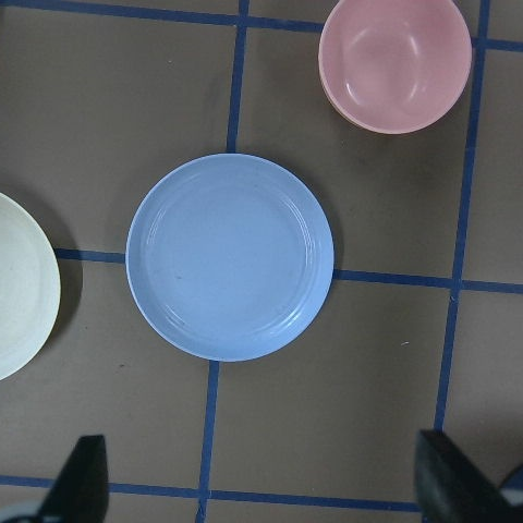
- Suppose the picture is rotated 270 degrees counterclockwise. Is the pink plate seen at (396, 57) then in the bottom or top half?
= bottom
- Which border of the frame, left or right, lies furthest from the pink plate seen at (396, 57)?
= left
